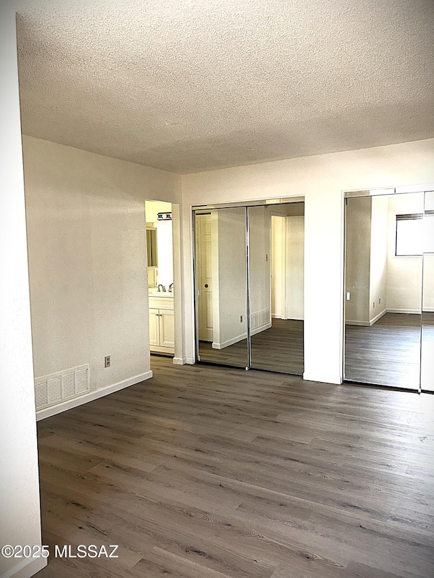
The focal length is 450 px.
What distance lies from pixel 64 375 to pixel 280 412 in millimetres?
2132

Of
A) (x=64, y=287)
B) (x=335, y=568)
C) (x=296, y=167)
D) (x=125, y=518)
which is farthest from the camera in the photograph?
(x=296, y=167)

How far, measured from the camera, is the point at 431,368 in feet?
15.4

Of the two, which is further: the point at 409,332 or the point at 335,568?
the point at 409,332

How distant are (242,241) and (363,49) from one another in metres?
3.44

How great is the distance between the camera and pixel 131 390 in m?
5.11

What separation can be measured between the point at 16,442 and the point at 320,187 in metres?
4.09

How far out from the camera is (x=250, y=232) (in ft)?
18.7

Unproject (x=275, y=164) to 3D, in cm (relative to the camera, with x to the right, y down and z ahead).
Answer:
(69, -147, 535)

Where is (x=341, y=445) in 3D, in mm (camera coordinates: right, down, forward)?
(974, 1226, 3547)

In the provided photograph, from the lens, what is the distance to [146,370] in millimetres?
5562

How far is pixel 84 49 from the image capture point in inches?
91.2

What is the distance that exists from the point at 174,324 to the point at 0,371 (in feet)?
13.9

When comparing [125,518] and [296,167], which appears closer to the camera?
[125,518]

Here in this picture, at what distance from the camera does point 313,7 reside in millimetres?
1958

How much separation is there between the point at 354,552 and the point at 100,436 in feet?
7.50

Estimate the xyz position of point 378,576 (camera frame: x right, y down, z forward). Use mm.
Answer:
(760, 1356, 2137)

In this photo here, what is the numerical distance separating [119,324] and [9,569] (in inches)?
124

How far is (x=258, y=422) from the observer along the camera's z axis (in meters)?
4.06

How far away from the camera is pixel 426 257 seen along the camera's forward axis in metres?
4.68

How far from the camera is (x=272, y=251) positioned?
18.5 feet

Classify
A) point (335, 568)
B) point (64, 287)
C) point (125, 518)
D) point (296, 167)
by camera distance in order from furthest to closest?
point (296, 167) > point (64, 287) > point (125, 518) > point (335, 568)
